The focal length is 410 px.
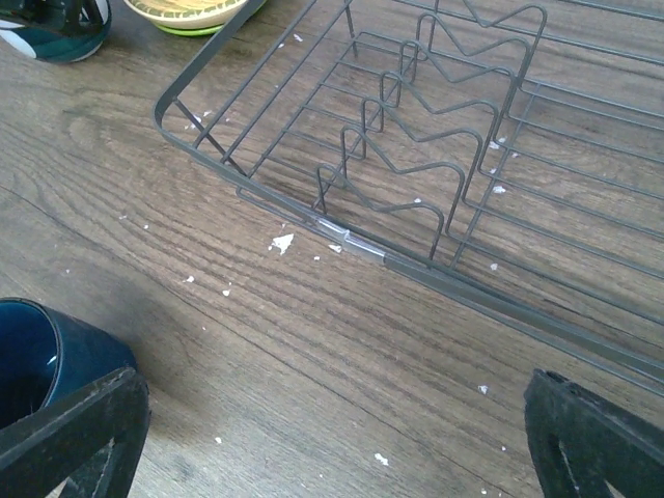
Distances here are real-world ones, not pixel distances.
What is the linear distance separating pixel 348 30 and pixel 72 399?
42.8 centimetres

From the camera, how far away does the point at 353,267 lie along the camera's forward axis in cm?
30.4

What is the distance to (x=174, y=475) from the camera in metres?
0.261

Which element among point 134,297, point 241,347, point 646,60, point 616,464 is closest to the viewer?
point 616,464

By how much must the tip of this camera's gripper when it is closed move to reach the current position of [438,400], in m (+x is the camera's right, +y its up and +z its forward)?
(0.068, -0.063, 0.164)

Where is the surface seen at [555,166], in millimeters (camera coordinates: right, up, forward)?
(179, 65, 318)

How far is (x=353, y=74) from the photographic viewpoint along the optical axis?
38.7 centimetres

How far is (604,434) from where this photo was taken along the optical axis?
2.63 inches

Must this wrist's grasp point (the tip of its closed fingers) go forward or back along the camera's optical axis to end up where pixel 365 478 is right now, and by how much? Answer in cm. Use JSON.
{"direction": "forward", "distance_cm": 15.1}

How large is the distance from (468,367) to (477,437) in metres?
0.042

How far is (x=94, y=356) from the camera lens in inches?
9.54

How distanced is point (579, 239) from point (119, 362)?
33.3 cm

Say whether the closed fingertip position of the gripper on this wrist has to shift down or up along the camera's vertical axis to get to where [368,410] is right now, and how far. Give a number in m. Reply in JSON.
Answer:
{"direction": "down", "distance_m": 0.070}

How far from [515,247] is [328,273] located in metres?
0.138

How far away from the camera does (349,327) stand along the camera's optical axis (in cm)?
28.6

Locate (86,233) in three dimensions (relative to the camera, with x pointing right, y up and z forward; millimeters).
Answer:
(-212, 13, 349)

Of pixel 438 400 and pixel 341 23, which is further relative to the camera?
pixel 341 23

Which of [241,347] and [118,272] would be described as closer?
[241,347]

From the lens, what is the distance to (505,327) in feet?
0.892

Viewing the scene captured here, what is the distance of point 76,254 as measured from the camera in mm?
342

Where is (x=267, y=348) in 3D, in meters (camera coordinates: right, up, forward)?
(-0.045, -0.071, 0.288)

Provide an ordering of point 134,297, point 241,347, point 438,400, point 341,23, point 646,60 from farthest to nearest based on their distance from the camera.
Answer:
point 341,23 → point 646,60 → point 134,297 → point 241,347 → point 438,400

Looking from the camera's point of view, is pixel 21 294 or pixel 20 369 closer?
pixel 20 369

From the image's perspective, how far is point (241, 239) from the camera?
0.327m

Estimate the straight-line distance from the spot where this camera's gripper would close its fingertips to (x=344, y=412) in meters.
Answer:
0.183

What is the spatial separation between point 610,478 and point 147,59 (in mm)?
503
